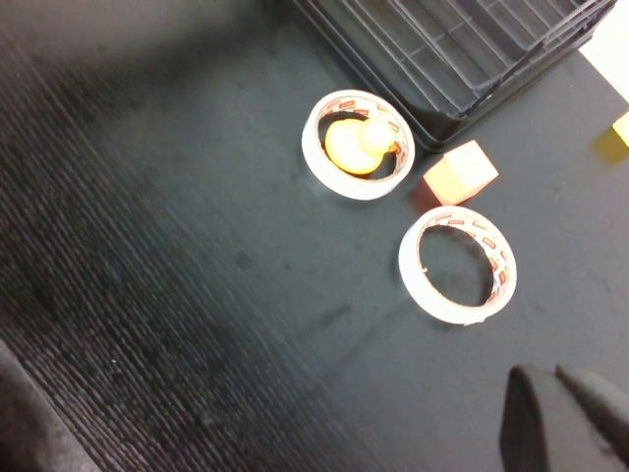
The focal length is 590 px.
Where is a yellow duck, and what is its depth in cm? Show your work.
Pixel: (357, 145)
Opposite edges: (360, 120), (360, 174)
Apparent size = 174 - 120 = 54 px
Actual size ~ 4.4 cm
Depth = focal length * actual size / apparent size = 590 * 4.4 / 54 = 48.1 cm
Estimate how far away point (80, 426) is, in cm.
37.1
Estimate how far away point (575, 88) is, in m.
0.631
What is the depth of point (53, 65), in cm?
45.1
